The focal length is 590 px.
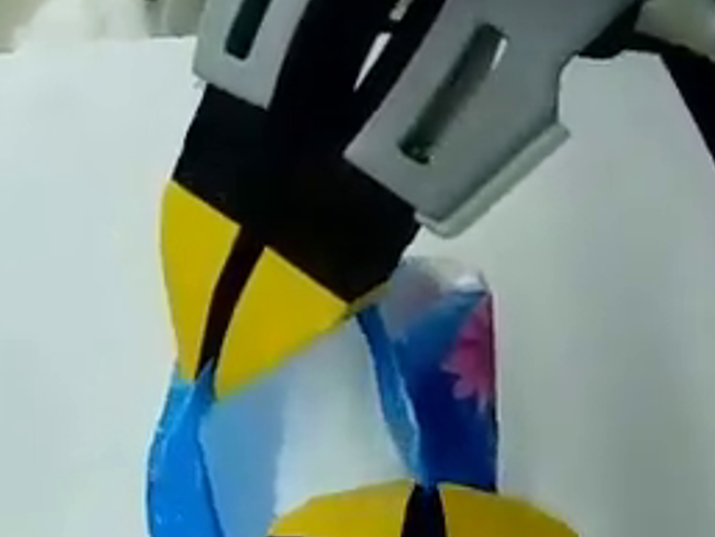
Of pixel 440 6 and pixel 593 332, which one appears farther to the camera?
pixel 593 332

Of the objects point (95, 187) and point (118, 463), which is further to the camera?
point (95, 187)

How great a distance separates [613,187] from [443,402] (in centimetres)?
31.5

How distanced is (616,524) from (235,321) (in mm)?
230

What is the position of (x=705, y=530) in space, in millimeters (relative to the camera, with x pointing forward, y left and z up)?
(241, -171, -140)

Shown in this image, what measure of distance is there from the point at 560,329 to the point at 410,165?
252mm

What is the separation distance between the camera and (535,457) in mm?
277

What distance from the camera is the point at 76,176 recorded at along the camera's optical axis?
0.415 m

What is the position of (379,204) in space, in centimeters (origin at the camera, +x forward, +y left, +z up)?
(10.3, -0.4, 1.1)

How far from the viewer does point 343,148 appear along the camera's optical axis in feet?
0.337

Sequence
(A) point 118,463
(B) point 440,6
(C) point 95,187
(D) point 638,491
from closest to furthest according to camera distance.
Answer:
(B) point 440,6, (D) point 638,491, (A) point 118,463, (C) point 95,187

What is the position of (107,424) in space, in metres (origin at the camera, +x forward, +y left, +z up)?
(0.296, 0.139, -0.087)

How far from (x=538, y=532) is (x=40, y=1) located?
285.5 cm

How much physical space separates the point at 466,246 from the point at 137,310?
0.677 feet

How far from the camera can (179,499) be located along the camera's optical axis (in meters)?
0.137

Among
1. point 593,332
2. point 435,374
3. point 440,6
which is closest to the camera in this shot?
point 440,6

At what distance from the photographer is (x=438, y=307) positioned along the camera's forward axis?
0.137 metres

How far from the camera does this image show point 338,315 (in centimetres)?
11.1

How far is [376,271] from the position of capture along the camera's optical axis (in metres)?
0.108

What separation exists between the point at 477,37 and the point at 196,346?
0.291 ft

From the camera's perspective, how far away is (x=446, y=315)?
0.448 feet

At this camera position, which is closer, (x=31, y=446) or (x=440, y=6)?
(x=440, y=6)

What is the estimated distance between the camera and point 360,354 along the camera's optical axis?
132 mm
